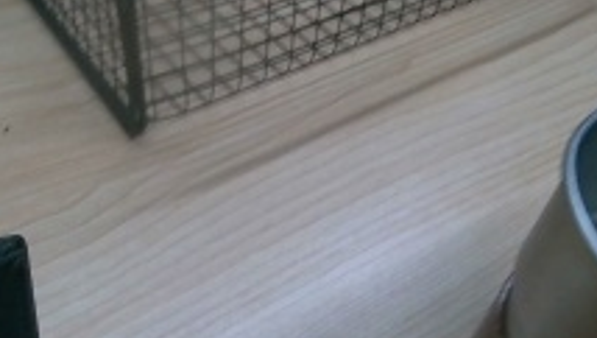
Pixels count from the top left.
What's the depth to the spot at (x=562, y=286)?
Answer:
126 mm, roughly.
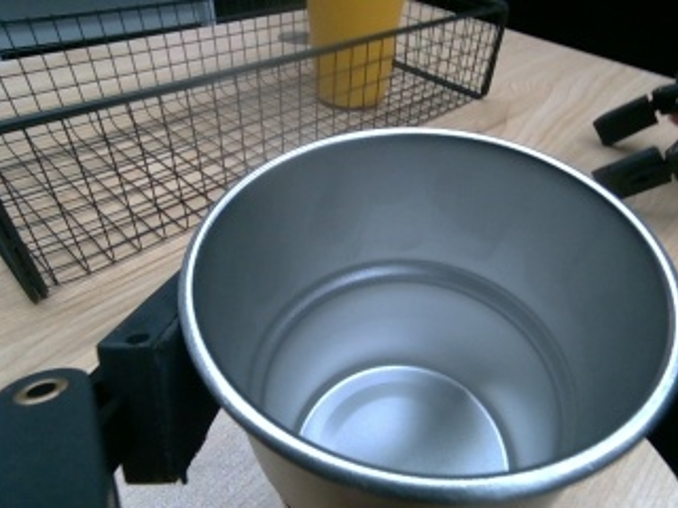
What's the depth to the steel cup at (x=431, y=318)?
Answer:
129 mm, roughly.
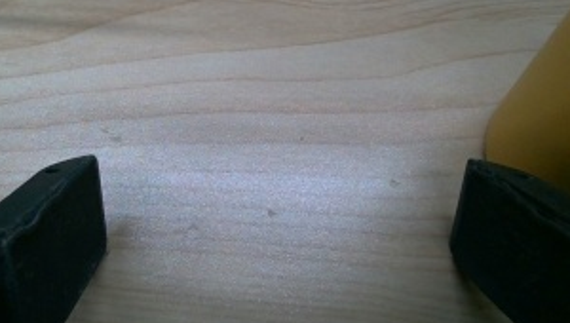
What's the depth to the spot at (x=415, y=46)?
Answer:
132 mm, roughly.
